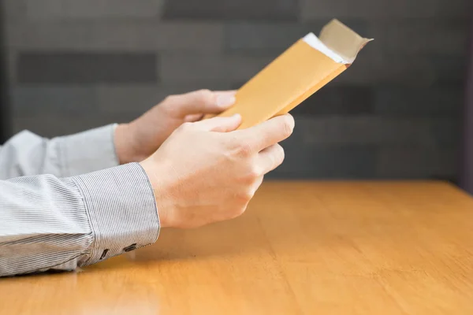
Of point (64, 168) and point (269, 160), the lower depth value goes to point (269, 160).
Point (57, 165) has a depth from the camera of 137.7 centimetres.
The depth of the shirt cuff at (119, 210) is 102.9 centimetres.
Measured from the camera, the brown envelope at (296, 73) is 113.2 centimetres away.
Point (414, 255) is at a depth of 108.3 centimetres.
